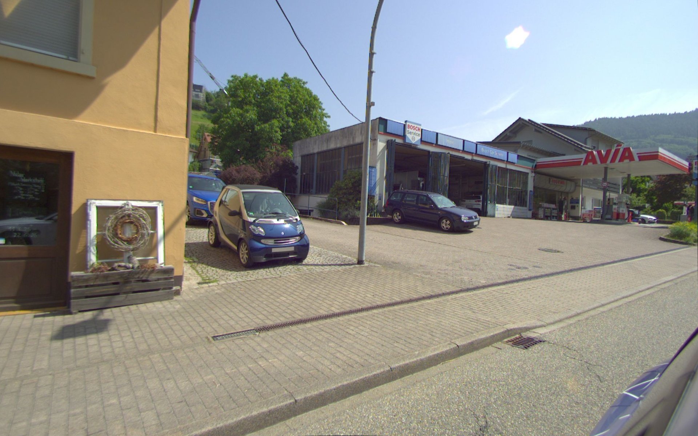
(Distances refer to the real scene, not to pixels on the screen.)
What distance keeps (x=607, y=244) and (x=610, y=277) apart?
7.03 metres

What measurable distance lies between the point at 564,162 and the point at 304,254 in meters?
27.0

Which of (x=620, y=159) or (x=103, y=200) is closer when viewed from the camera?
(x=103, y=200)

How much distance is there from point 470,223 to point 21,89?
13.5 meters

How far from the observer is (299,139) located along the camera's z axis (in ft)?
88.0

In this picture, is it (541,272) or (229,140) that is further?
(229,140)

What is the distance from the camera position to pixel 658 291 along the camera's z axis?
7238 millimetres

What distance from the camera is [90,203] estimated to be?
494cm

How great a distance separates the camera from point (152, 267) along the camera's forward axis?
5.11 m

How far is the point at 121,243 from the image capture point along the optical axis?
503 centimetres

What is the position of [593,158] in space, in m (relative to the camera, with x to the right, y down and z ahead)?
(17.94, -3.82, 26.04)

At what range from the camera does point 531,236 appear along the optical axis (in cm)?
1450

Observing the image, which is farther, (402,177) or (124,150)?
(402,177)

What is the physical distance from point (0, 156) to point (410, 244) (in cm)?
943

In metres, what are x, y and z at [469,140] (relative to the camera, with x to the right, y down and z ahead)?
(8.33, -4.70, 23.97)

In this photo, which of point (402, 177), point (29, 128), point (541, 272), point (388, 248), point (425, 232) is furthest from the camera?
point (402, 177)

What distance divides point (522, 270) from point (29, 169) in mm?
9213

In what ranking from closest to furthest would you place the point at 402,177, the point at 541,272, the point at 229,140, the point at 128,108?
the point at 128,108 → the point at 541,272 → the point at 402,177 → the point at 229,140

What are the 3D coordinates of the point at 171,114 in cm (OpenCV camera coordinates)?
(-270, -149, 561)

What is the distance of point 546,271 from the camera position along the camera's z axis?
8567 mm

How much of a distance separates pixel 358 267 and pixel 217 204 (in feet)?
12.0

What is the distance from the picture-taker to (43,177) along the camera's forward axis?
4.85 meters

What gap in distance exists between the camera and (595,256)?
11.1 metres
